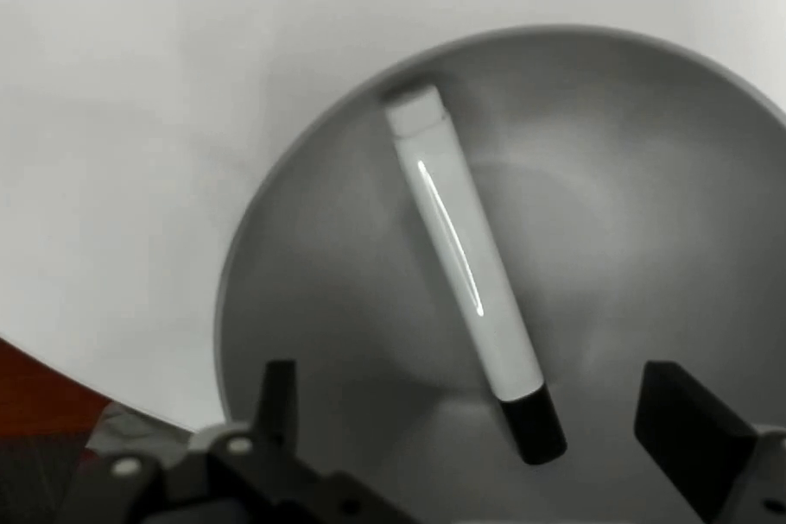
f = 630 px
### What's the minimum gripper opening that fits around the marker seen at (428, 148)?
Around 1.5 cm

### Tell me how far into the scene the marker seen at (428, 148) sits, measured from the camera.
Around 15.7 cm

